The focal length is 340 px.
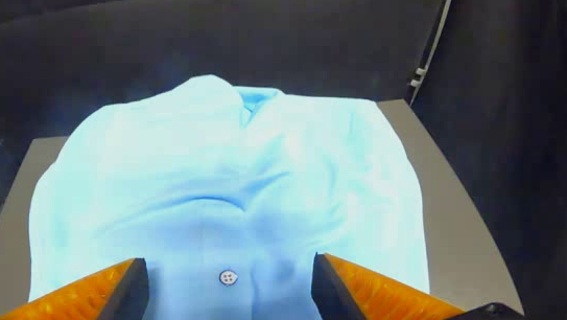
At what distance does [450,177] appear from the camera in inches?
10.11

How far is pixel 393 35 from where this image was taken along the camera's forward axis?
2.168 feet

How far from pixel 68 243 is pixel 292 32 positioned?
56.8cm

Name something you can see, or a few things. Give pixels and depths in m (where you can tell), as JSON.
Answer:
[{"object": "light blue button-up shirt", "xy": [222, 188]}, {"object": "black cloth wall", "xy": [202, 31], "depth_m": 0.557}, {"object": "grey table", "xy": [452, 230], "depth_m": 0.223}]

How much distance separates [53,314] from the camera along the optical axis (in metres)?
0.087

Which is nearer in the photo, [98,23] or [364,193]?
[364,193]

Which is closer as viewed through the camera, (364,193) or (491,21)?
(364,193)

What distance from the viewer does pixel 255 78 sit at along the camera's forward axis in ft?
2.188

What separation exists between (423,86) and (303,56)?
0.356 meters

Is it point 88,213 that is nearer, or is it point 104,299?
point 104,299

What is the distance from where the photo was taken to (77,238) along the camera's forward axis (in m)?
0.162

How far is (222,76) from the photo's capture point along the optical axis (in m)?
0.644

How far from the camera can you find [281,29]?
592 millimetres

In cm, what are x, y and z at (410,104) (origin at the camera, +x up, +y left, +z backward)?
(16.0, -34.5, -86.4)

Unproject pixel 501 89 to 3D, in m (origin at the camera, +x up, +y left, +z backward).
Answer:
(0.150, -0.476, -0.612)

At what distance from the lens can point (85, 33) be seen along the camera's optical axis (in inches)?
19.45

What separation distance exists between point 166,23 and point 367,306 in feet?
1.903

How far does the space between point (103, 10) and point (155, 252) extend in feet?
1.712
